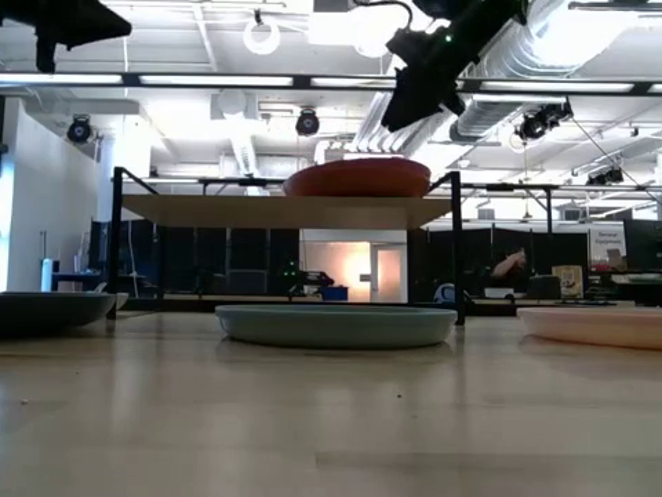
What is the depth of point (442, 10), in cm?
61.6
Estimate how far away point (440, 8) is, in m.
0.617
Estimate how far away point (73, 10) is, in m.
0.514
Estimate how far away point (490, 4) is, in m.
0.565
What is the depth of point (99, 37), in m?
0.557
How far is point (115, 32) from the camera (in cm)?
56.0
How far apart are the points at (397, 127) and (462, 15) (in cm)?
16.0
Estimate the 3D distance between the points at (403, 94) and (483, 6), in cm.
13.8
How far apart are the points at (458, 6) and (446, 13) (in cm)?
1.8
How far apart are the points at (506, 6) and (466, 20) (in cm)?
4.7
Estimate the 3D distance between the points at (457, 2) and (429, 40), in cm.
6.0
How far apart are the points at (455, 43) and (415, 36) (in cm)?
5.8
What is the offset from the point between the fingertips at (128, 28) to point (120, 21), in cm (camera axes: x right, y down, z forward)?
-0.6, -0.2, -1.3
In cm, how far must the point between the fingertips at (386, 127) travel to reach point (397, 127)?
1.6
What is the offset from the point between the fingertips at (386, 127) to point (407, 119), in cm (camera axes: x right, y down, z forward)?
2.8, -1.0, -0.8
